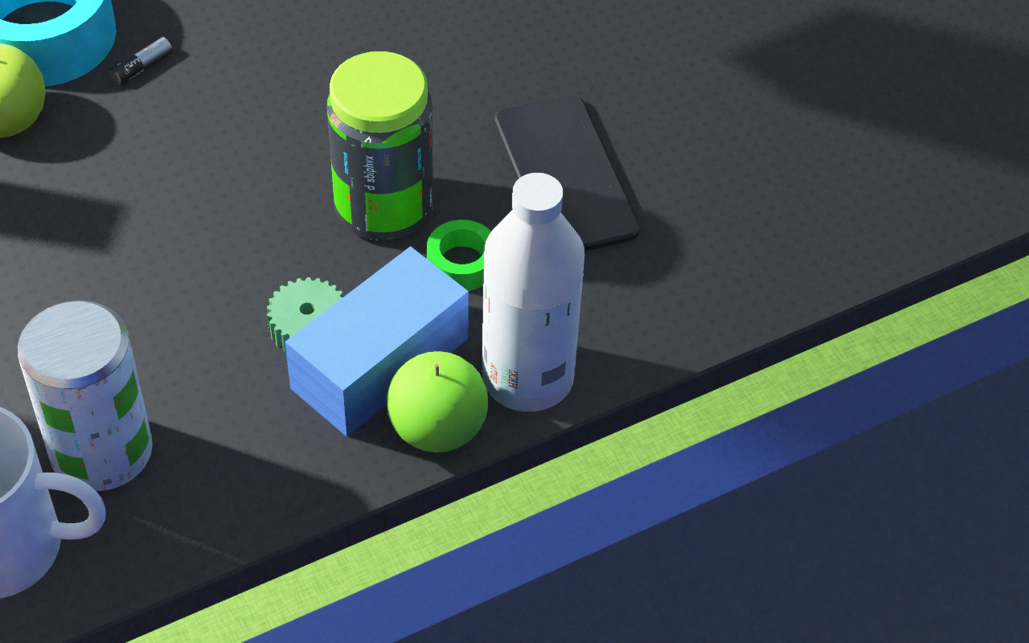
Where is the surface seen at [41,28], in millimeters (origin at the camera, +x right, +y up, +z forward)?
(-350, 217, 1402)

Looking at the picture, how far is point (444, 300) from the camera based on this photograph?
1250 mm

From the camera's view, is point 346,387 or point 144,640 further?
point 144,640

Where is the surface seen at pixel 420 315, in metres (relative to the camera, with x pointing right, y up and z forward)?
(-0.061, 0.004, 1.242)

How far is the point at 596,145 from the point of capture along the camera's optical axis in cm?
139.8

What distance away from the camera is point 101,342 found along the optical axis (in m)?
1.14

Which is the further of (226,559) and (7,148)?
(7,148)

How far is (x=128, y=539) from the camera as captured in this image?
1.19 meters

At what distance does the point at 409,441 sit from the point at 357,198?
0.19 m

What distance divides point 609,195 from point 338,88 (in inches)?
8.80

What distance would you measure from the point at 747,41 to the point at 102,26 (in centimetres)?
49.6

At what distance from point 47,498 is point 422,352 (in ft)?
0.85

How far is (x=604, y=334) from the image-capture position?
4.273 ft

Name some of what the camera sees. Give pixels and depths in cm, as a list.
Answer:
- can [86, 393]: 112.7 cm
- bottle [531, 299]: 116.6 cm

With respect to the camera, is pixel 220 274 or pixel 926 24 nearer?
pixel 220 274

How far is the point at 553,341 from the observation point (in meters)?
1.21

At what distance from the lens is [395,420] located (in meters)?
1.21

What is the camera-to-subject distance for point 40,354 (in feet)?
3.71
